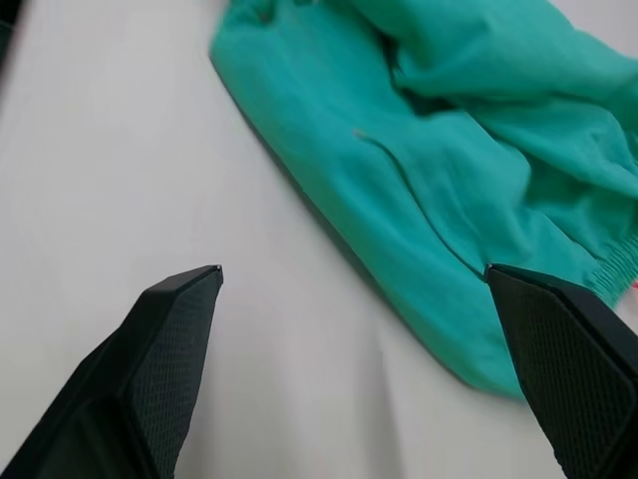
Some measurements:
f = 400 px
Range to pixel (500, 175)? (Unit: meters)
0.177m.
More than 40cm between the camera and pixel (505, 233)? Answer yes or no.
No.
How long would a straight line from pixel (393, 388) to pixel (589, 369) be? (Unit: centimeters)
11.7cm.
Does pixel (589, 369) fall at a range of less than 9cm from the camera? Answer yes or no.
Yes.
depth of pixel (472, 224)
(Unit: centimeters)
17.7cm.
